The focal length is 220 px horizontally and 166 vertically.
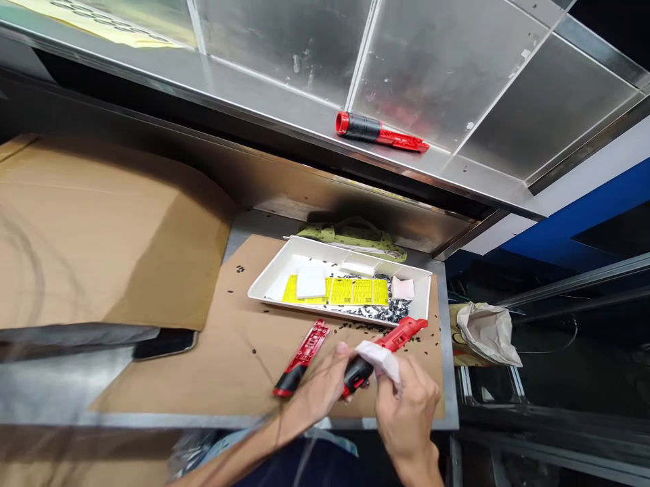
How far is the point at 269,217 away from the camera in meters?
0.755

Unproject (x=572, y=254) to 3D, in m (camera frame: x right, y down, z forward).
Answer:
(0.857, 0.054, 0.550)

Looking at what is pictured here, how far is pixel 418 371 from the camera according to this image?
23.9 centimetres

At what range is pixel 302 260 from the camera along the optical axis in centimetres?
63.9

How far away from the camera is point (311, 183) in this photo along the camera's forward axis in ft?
1.928

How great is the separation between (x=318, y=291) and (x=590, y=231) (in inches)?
33.39

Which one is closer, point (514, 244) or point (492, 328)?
point (514, 244)

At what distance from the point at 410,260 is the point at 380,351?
0.515 meters

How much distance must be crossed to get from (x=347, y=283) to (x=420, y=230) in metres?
0.309

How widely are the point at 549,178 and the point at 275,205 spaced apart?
684 mm

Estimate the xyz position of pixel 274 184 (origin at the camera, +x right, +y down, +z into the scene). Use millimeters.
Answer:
(-119, -197, 633)

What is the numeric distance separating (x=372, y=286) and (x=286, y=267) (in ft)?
0.732

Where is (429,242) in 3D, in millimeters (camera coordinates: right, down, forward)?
(334, -2, 673)

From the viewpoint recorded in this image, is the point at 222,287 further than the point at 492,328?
No

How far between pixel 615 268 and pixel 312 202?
0.939 m

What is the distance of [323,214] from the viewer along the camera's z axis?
706 millimetres

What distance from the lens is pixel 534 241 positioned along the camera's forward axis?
1.763 feet

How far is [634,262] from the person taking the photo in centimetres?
36.9

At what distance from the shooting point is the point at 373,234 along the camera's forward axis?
622 millimetres

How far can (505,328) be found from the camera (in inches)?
30.22
